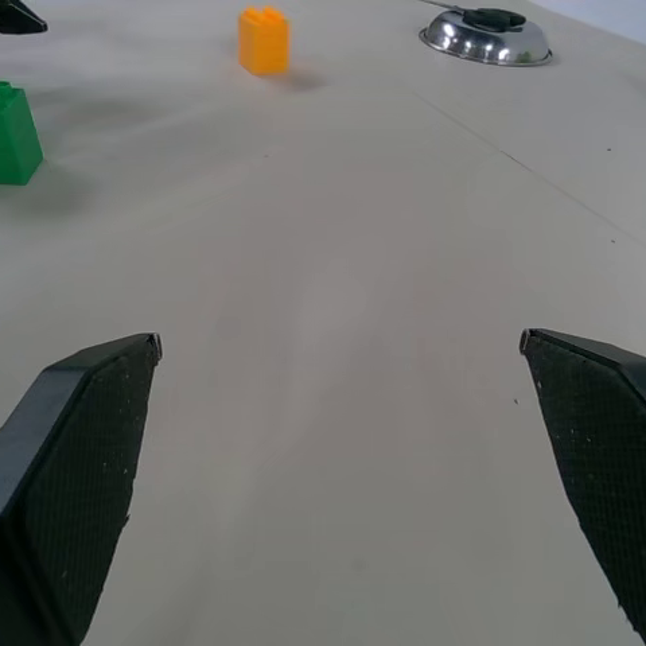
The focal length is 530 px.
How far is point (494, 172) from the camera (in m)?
0.36
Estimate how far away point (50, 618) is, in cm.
6.2
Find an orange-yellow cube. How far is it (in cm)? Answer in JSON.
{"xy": [263, 30], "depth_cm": 42.0}
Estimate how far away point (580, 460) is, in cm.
8.2
